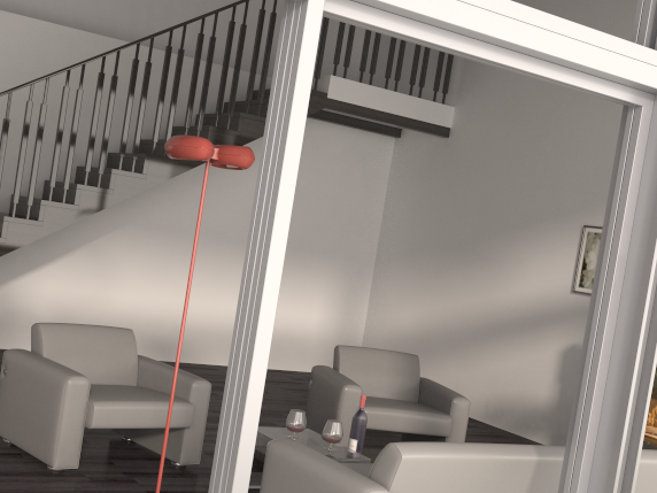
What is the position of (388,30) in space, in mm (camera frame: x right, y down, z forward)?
(195, -694, 3301)

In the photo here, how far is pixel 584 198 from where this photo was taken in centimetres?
873

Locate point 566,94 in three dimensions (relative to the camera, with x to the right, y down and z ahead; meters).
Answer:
(2.12, -1.35, 9.09)

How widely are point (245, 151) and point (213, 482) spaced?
148 centimetres

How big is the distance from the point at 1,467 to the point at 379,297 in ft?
20.5

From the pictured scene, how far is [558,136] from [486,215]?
1.12 meters

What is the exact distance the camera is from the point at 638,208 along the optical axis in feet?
12.9

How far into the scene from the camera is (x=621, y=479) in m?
3.93

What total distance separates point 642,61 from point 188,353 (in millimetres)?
7235

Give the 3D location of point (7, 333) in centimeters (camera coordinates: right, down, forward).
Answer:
(-294, 80, 937)

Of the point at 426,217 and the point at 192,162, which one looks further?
the point at 426,217

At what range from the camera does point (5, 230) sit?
27.2 ft

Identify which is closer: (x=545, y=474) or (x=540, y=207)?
(x=545, y=474)

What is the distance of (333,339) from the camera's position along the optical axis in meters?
11.2

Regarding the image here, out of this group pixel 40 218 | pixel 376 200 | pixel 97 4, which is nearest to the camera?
pixel 40 218

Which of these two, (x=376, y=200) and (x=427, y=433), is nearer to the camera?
(x=427, y=433)

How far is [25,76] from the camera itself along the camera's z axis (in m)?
9.26

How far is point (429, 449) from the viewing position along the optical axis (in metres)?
4.07

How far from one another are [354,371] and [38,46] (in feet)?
14.3

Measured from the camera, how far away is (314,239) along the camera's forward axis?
35.9ft

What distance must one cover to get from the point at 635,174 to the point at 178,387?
10.3 feet

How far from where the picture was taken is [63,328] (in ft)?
20.1

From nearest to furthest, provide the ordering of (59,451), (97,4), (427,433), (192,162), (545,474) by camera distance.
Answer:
1. (545,474)
2. (59,451)
3. (427,433)
4. (192,162)
5. (97,4)
